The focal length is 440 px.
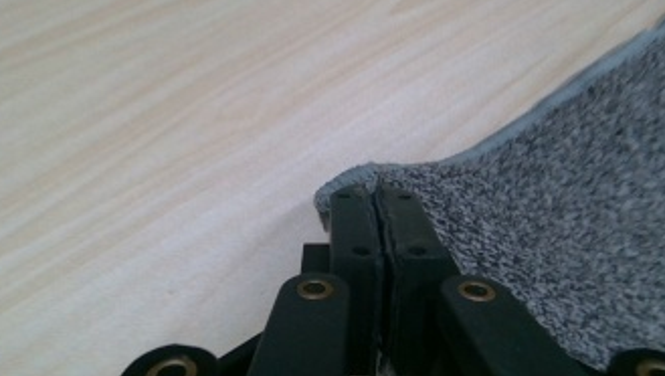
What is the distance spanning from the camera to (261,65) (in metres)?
0.178

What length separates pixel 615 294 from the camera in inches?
4.69

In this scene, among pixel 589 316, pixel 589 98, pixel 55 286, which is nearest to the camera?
pixel 589 316

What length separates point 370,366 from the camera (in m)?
0.085

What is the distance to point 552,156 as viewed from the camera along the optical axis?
15.0 centimetres

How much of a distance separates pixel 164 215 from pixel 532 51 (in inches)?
6.06

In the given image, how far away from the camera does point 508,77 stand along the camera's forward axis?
0.171 metres

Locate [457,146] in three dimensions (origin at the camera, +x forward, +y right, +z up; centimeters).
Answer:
(15.8, 4.5, 1.5)

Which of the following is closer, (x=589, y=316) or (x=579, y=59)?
(x=589, y=316)

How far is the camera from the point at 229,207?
152mm

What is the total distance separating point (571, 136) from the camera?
15.6 centimetres

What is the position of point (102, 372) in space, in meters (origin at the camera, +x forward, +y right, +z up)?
(0.130, -0.069, -0.056)

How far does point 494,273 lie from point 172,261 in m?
0.101

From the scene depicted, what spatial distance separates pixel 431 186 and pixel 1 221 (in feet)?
0.490

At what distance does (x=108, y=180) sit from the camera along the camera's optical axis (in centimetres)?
15.8

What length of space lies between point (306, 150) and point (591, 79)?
4.43 inches

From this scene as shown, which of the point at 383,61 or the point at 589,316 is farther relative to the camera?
the point at 383,61

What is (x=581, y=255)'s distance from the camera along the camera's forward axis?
0.128 metres

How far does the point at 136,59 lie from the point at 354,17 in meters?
0.092

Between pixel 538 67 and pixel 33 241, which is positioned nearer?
pixel 33 241

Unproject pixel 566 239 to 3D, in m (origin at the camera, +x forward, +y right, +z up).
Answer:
(0.132, 0.071, -0.016)

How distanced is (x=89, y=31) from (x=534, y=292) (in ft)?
0.655

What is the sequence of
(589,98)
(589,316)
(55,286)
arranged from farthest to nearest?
(589,98)
(55,286)
(589,316)
